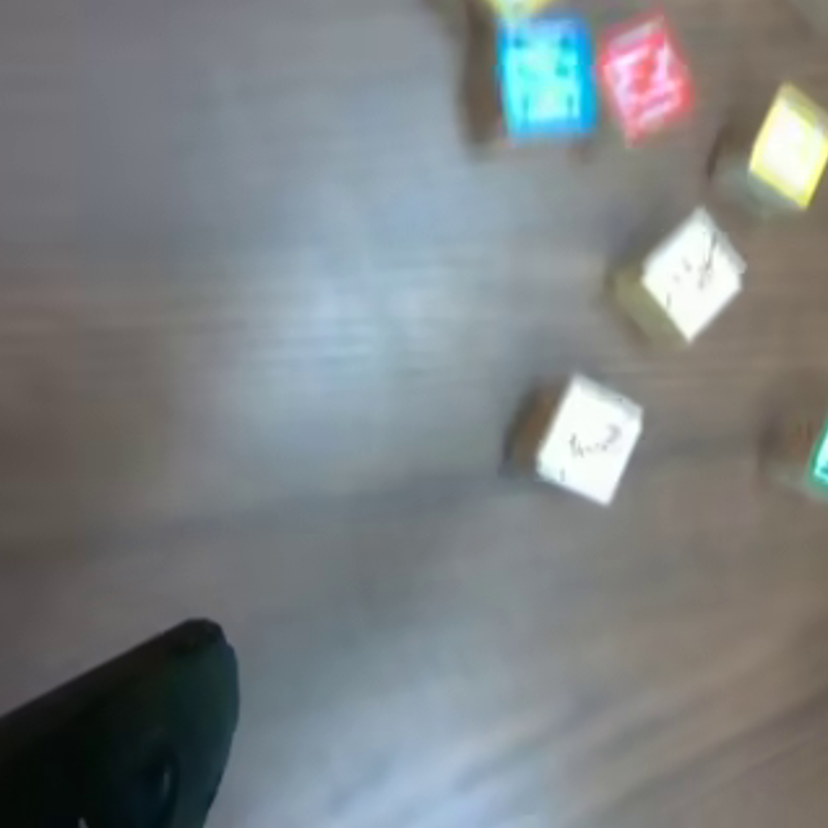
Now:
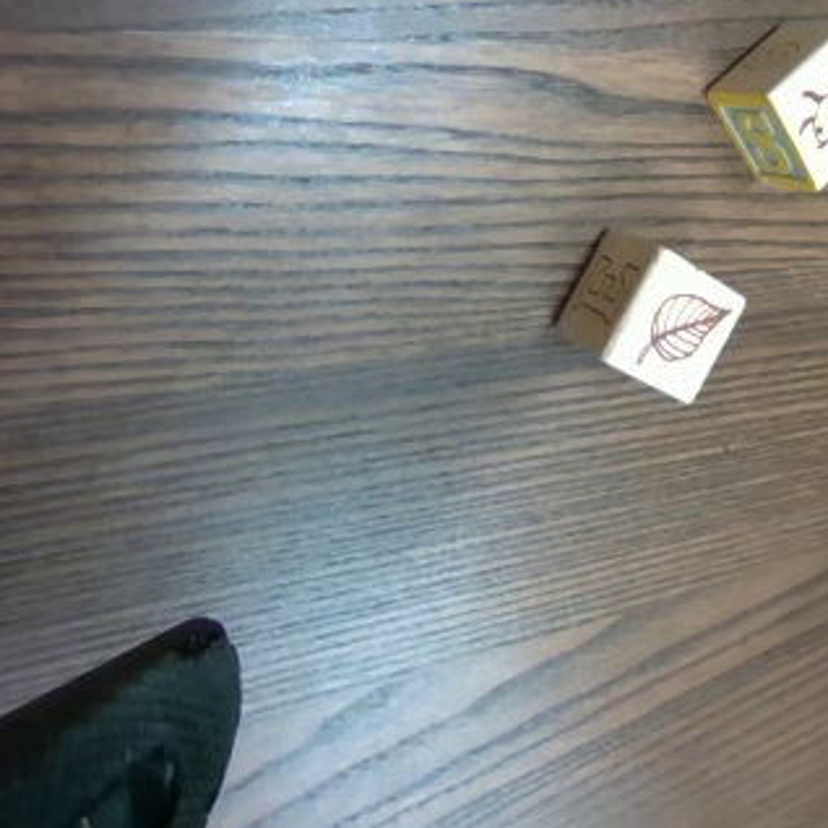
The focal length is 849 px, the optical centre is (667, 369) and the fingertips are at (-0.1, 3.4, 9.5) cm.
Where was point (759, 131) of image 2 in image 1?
[642, 305]
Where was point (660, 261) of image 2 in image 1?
[570, 395]
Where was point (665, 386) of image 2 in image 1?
[588, 491]
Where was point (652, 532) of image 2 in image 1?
[603, 624]
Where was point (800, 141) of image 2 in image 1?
[670, 310]
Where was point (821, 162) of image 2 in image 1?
[687, 324]
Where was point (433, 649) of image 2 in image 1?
[422, 731]
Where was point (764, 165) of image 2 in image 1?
[652, 328]
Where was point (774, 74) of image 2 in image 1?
[644, 265]
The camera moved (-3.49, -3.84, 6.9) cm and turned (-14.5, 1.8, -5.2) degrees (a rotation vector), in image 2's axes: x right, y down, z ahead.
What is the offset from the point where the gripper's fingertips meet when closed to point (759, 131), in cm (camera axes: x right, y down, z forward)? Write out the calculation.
Match in image 1: (642, 305)
Lens distortion: small
Corrected for the turn = (642, 305) rotated by (14.5, -1.8, 5.2) degrees = (629, 76)
Disparity in x = 629 - 759 = -130 px
Pixels from centre = 629 - 667 = -38 px
Depth = (focal length · move right - pixels from centre · move ahead) / disparity = (849 · (-3.49) - (-38) · 6.9) / (-130) = (-2963.01 - (-262.2)) / (-130) = -2700.81 / (-130) = 20.8 cm
Right of the camera = (x - centre x) · depth / focal length = (759 - 667) · 20.8 / 849 = 2.3 cm
Down from the camera = (y - centre y) · depth / focal length = (131 - 369) · 20.8 / 849 = -5.8 cm
From the fingertips = (right, down, depth) - fingertips = (2.3, -5.8, 20.8) - (-0.1, 3.4, 9.5) = (2.4, -9.2, 11.3) cm
Is that point where the fingertips would close? no
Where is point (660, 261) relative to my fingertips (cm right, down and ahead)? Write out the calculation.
Match in image 1: (570, 395)
Lens distortion: small
Corrected for the turn = (570, 395) rotated by (14.5, -1.8, 5.2) degrees = (548, 166)
Disparity in x = 548 - 660 = -112 px
Pixels from centre = 548 - 667 = -119 px
Depth = (focal length · move right - pixels from centre · move ahead) / disparity = (849 · (-3.49) - (-119) · 6.9) / (-112) = (-2963.01 - (-821.1)) / (-112) = -2141.91 / (-112) = 19.1 cm
Right of the camera = (x - centre x) · depth / focal length = (660 - 667) · 19.1 / 849 = -0.2 cm
Down from the camera = (y - centre y) · depth / focal length = (261 - 369) · 19.1 / 849 = -2.4 cm
From the fingertips = (right, down, depth) - fingertips = (-0.2, -2.4, 19.1) - (-0.1, 3.4, 9.5) = (-0.1, -5.8, 9.6) cm
Is that point where the fingertips would close? no
